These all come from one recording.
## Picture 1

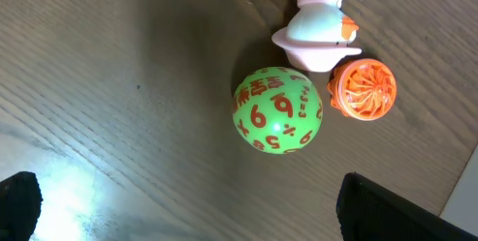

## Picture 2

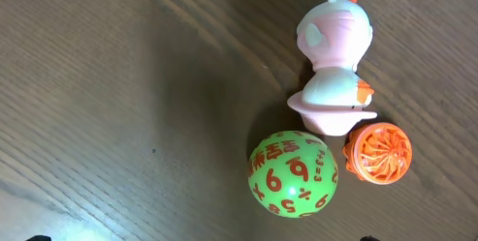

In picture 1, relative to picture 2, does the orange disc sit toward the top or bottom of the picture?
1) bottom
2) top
2)
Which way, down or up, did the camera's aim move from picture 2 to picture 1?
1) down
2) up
1)
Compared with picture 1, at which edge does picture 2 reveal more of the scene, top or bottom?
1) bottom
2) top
2)
